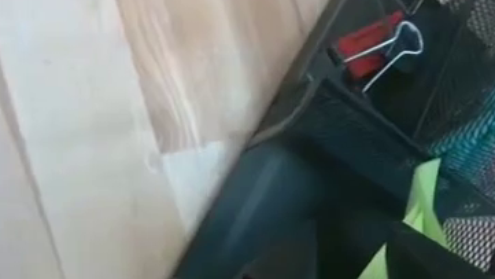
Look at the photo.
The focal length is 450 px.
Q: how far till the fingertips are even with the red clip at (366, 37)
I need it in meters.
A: 0.115
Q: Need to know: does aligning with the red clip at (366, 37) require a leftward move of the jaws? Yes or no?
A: no
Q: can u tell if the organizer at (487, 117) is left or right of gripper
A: right
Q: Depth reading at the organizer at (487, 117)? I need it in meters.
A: 0.175
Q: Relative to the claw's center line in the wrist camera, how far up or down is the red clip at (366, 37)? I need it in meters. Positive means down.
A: -0.037
